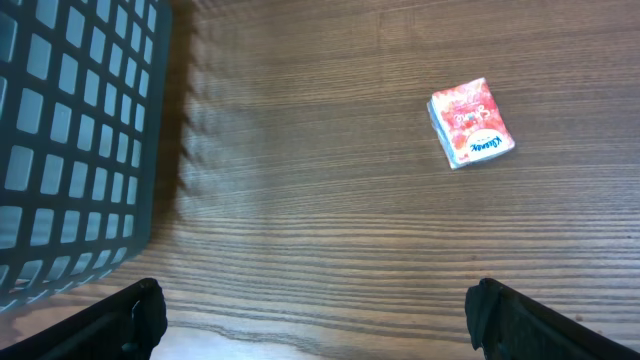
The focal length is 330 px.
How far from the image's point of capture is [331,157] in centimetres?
34.1

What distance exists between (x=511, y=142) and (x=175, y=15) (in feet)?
1.321

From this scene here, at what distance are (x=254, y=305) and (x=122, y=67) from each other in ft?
0.843

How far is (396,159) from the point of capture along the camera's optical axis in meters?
0.332

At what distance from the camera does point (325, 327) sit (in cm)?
31.7

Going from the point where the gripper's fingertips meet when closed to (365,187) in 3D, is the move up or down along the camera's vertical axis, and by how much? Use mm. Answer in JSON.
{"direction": "up", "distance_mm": 27}

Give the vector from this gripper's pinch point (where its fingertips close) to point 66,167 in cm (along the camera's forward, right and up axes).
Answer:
(13.4, -18.1, 4.3)

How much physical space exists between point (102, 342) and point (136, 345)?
0.015m

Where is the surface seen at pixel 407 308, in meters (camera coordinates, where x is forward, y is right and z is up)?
(0.309, 0.083, -0.122)

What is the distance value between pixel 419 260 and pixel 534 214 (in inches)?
4.60

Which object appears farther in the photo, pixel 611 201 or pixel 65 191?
pixel 611 201

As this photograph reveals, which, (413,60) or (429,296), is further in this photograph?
(413,60)

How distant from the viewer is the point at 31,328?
1.173 ft

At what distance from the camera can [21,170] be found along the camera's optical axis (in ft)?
0.646

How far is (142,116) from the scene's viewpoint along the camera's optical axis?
32.3 cm

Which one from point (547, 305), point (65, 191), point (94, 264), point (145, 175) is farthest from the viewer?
point (145, 175)

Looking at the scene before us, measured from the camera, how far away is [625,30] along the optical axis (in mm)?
320

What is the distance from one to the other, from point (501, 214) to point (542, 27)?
0.655ft

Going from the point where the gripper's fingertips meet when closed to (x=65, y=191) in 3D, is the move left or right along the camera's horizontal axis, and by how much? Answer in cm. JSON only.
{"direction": "left", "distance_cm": 18.1}

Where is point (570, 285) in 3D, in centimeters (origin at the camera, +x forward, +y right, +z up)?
(29.3, 22.7, -9.5)

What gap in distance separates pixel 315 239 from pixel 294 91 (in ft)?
0.532

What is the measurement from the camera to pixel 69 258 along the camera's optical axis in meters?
0.239

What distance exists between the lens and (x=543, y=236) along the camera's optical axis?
11.89 inches

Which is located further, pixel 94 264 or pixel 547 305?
pixel 547 305

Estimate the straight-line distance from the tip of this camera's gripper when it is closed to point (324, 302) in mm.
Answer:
241

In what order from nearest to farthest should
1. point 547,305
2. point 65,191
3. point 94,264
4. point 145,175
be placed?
1. point 65,191
2. point 94,264
3. point 547,305
4. point 145,175

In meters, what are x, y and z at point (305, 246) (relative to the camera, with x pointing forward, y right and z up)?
(0.331, -0.016, -0.067)
